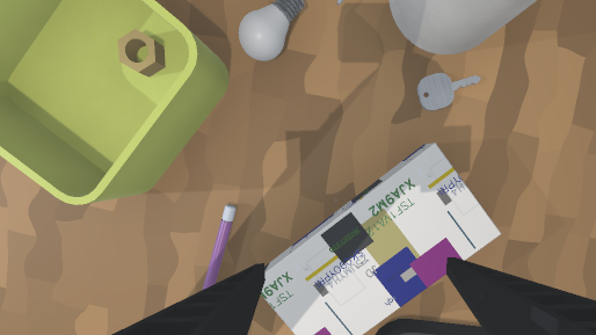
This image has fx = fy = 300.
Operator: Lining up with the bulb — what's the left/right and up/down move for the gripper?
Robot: 5.0 cm to the left, 12.9 cm up
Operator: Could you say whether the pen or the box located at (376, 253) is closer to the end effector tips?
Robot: the box
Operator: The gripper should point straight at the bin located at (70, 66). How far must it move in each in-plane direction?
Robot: 20.7 cm to the left, 11.0 cm up
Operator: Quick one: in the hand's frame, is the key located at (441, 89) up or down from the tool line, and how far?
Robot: 9.3 cm up
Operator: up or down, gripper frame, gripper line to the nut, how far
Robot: 12.1 cm up
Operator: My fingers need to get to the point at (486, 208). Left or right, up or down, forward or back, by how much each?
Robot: 11.8 cm to the right, 0.0 cm up, 12.2 cm forward
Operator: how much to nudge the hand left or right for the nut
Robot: 15.5 cm to the left
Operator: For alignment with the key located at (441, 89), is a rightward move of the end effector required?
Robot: yes
